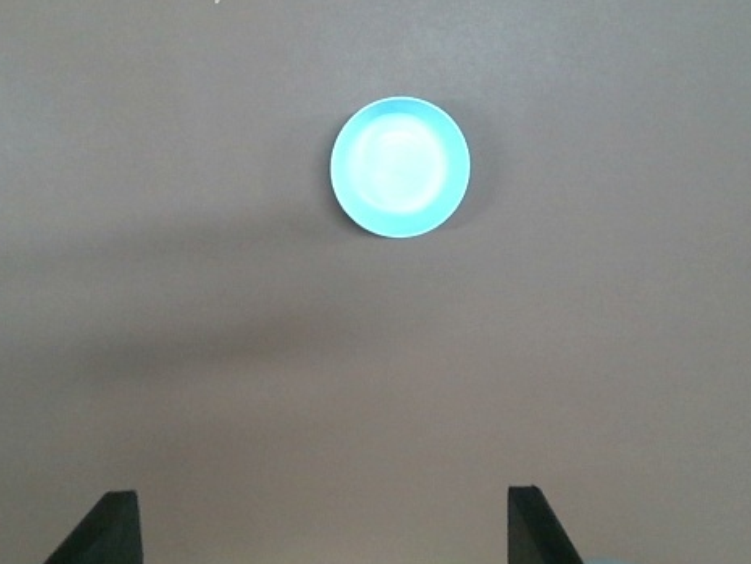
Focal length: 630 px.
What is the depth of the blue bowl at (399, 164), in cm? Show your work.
Actual size ≈ 12.2 cm
Edge pixels: (400, 97), (400, 236)
Apparent size = 236 - 97 = 139 px
Depth = focal length × actual size / apparent size = 630 × 12.2 / 139 = 55.3 cm
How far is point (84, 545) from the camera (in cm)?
12.2
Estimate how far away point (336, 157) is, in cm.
54.9
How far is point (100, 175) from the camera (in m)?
0.575
